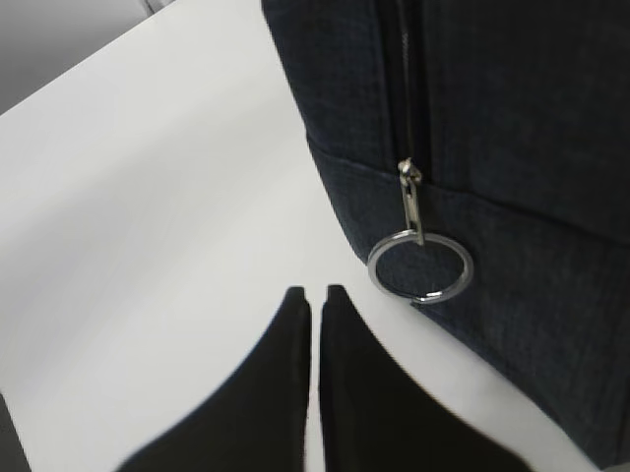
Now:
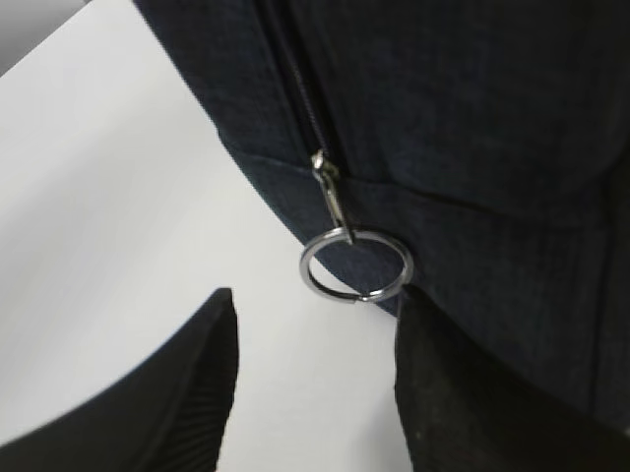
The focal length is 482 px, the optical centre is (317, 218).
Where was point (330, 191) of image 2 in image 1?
[410, 195]
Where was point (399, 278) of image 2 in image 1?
[457, 282]
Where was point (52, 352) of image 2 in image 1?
[100, 330]
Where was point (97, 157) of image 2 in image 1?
[154, 158]
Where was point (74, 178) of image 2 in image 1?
[130, 174]
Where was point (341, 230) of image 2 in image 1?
[411, 232]
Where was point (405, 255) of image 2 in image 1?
[467, 260]
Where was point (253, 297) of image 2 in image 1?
hidden
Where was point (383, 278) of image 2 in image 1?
[435, 283]
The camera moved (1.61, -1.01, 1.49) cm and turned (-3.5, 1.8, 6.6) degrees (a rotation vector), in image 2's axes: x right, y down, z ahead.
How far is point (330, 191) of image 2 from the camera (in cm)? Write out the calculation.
Same point in image 1: (410, 195)
Lens distortion: small
Without the rotation = (410, 195) rotated by (3.5, -1.8, -6.6) degrees = (390, 156)
Disparity in x = 390 - 330 = 60 px
Pixels from centre = 390 - 317 = 73 px
Depth = (focal length * move right - pixels from centre * move ahead) / disparity = (482 * 1.61 - 73 * 1.49) / 60 = (776.02 - 108.77) / 60 = 667.25 / 60 = 11.1 cm
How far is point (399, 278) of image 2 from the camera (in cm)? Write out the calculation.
Same point in image 1: (457, 282)
Lens distortion: small
Without the rotation = (457, 282) rotated by (3.5, -1.8, -6.6) degrees = (445, 236)
Disparity in x = 445 - 399 = 46 px
Pixels from centre = 445 - 317 = 128 px
Depth = (focal length * move right - pixels from centre * move ahead) / disparity = (482 * 1.61 - 128 * 1.49) / 46 = (776.02 - 190.72) / 46 = 585.3 / 46 = 12.7 cm
